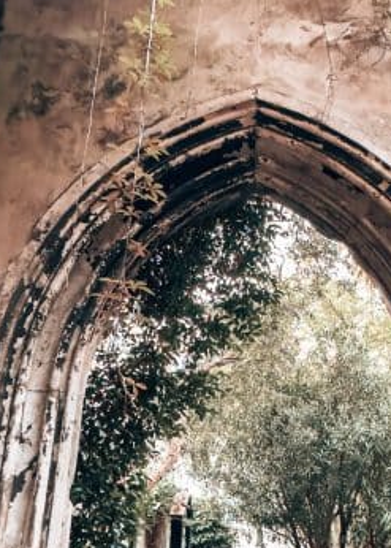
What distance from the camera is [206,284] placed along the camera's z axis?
3.94 m

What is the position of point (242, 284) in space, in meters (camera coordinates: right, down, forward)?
(0.35, 0.09, 4.05)

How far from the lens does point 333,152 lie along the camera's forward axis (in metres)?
2.56

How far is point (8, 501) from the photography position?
2.00 metres

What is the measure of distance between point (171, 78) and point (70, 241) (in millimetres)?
878

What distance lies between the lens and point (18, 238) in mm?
2419

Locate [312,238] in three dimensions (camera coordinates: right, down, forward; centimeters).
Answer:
(111, -32, 526)

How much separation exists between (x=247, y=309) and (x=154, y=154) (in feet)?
5.65

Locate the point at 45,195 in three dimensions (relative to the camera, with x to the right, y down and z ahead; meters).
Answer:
(-0.62, -0.31, 2.51)

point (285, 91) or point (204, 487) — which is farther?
point (204, 487)

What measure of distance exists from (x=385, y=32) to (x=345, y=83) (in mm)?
342

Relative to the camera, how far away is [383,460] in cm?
764

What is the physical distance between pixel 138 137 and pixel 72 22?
0.80 metres

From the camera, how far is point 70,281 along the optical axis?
245 cm

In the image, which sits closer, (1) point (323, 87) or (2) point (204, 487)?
(1) point (323, 87)

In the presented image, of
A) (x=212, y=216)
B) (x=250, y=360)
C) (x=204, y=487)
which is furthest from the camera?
(x=204, y=487)

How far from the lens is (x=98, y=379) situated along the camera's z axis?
3.37 meters

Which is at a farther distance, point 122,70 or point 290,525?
point 290,525

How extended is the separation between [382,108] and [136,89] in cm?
111

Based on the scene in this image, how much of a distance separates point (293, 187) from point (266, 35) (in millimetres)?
713

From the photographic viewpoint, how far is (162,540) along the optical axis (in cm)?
1188

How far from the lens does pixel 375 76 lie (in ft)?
8.80

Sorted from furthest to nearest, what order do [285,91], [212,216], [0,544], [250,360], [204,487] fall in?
[204,487] > [250,360] > [212,216] > [285,91] > [0,544]
